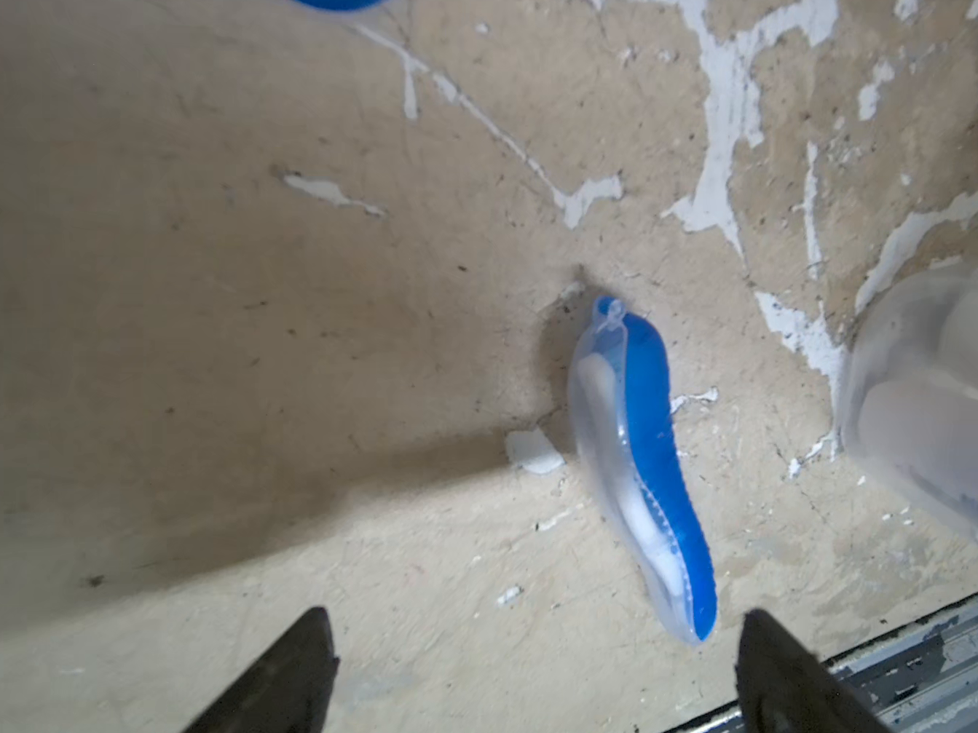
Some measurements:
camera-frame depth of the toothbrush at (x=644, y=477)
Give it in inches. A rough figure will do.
I'd say 5 in.
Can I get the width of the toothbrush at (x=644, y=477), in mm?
Something like 22 mm.
